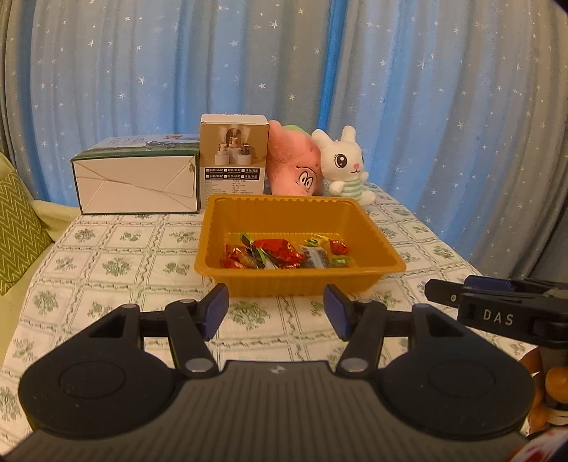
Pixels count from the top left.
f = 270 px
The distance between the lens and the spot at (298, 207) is 0.480 m.
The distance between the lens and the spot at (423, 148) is 0.776 m.
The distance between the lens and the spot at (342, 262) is 0.407 m.
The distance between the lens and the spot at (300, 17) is 0.535 m.
